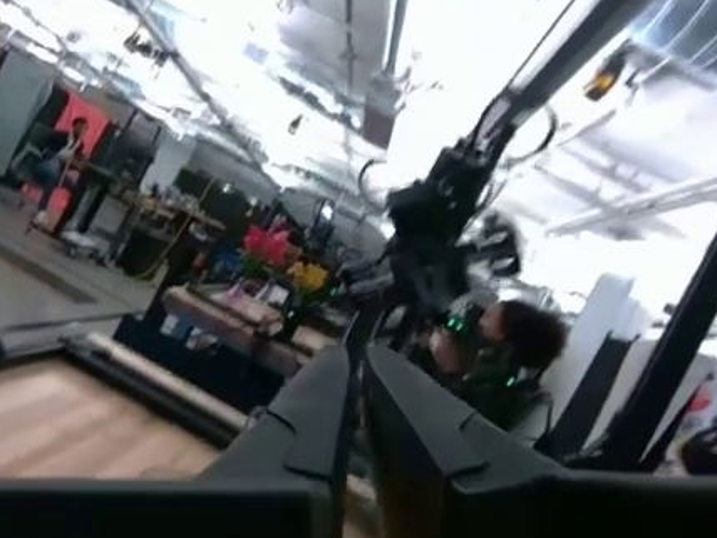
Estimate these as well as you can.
* **nearer item, pixel <180, 29> vs pixel <618, 29>:** Pixel <618, 29>.
* **pixel <540, 374> depth estimate:** 201 centimeters.
* **pixel <428, 450> depth (from camera):** 7 centimeters.
* **camera-to-pixel <111, 302> distance:** 454 centimeters.
* **pixel <14, 141> distance from viewpoint:** 514 centimeters.
* **range to pixel <439, 9>:** 368 centimeters.
* **point-to-point distance pixel <428, 450>–pixel <618, 29>:** 236 centimeters.
